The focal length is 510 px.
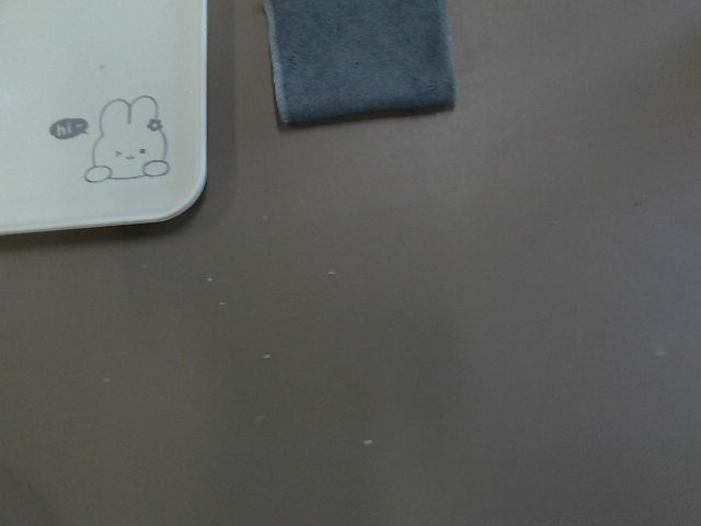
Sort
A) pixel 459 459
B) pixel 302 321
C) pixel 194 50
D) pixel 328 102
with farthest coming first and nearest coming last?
1. pixel 194 50
2. pixel 328 102
3. pixel 302 321
4. pixel 459 459

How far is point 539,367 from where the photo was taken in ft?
0.997

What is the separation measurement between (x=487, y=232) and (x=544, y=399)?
0.350ft

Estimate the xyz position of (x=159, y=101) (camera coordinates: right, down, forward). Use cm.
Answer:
(-13.8, -11.4, 36.2)

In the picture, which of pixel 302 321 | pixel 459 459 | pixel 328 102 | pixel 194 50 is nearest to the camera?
pixel 459 459

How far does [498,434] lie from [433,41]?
0.853 feet

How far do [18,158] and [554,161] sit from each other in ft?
1.220

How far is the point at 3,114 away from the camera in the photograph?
369 millimetres

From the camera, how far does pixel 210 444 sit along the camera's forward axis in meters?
0.308

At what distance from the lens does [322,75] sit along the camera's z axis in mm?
349

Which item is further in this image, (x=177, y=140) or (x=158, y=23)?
(x=158, y=23)

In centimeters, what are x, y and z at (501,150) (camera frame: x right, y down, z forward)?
(9.9, -7.4, 33.7)

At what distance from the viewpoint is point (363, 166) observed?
0.341m

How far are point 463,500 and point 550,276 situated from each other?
143 mm

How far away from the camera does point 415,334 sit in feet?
1.029

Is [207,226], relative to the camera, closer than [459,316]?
No

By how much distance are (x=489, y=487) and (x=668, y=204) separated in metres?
0.208

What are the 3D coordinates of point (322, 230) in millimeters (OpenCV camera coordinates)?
(-19, -20, 333)

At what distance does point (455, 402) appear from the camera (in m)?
0.303

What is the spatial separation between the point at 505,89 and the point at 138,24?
273 millimetres

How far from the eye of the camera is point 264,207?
34.0 cm

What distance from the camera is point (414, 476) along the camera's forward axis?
0.970 feet

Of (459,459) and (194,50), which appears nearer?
(459,459)
